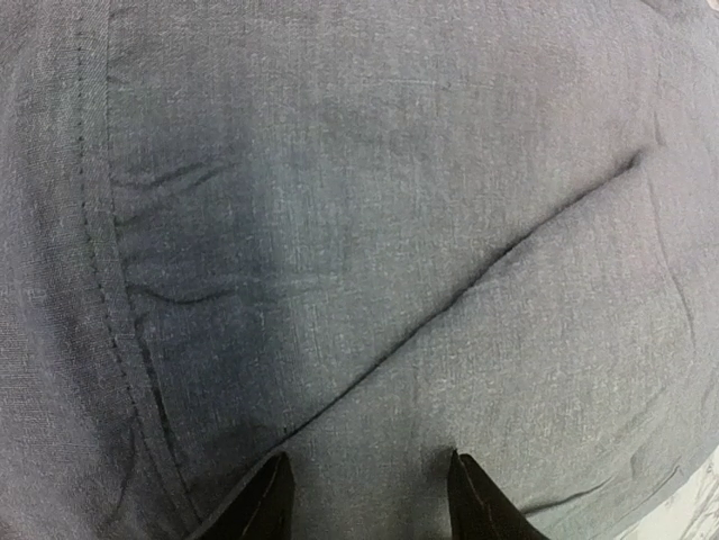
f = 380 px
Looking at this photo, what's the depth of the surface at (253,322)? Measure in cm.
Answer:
8.4 centimeters
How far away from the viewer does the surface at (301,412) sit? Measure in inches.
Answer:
3.6 inches
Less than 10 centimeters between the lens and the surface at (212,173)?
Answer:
yes
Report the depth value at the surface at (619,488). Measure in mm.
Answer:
134 millimeters
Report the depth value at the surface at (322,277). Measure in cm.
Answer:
9.3 centimeters
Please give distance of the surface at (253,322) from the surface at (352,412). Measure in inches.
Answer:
1.4 inches
